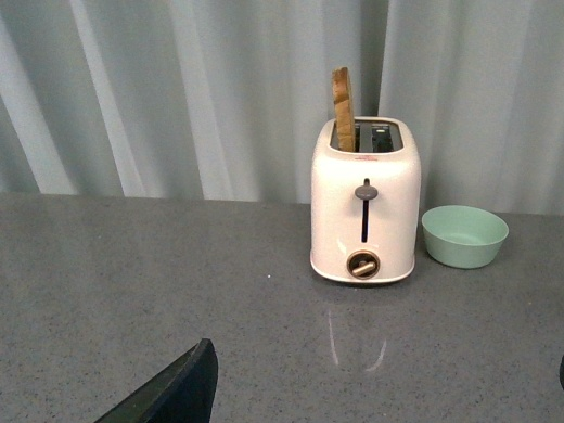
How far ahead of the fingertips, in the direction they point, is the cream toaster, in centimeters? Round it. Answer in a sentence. Looking down the gripper's axis, the fingertips are behind the cream toaster by 35 cm.
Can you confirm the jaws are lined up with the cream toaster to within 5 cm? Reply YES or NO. NO.
